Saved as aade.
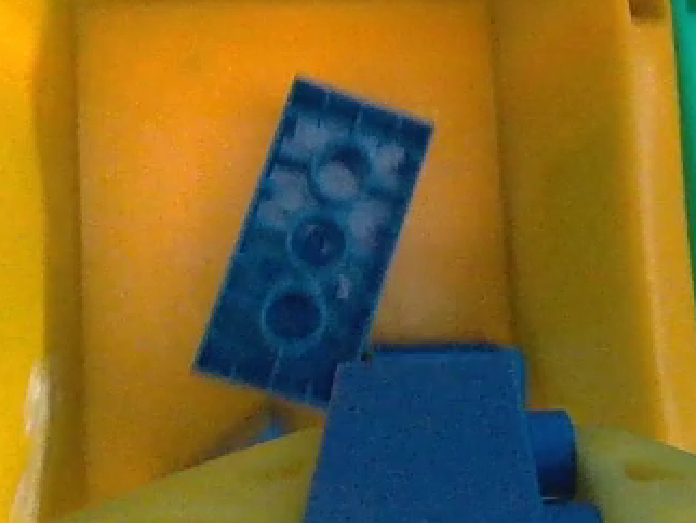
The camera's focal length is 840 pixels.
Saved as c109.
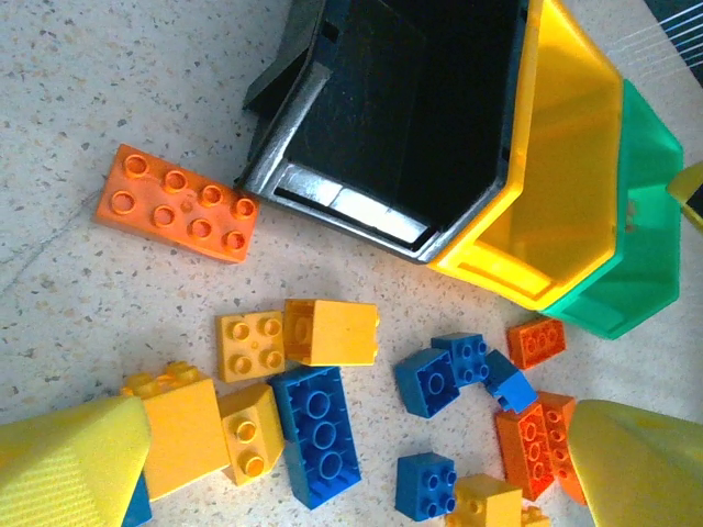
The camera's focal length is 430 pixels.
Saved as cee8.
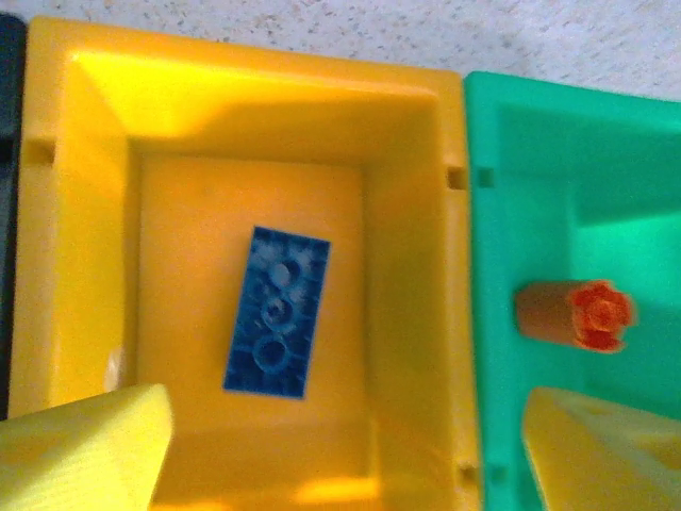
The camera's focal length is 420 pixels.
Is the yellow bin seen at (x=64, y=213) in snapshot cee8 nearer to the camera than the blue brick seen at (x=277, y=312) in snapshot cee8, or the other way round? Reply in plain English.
The yellow bin, I think.

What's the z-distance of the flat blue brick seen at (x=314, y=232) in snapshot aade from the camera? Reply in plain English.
It's roughly 7.0 in from the lens.

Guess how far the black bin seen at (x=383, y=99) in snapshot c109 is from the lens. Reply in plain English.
Around 10.9 in.

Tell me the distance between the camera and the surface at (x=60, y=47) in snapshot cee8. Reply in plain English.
Its depth is about 4.0 in.

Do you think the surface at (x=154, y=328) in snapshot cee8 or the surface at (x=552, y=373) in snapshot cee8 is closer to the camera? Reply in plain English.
That would be the surface at (x=154, y=328) in snapshot cee8.

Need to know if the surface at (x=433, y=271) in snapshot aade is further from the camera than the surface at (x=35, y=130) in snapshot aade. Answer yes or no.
yes

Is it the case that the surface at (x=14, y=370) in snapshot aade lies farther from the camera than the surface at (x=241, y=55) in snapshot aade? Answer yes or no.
no

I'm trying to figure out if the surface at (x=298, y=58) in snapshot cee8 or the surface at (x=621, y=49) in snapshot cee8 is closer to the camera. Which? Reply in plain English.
The surface at (x=298, y=58) in snapshot cee8 is in front.

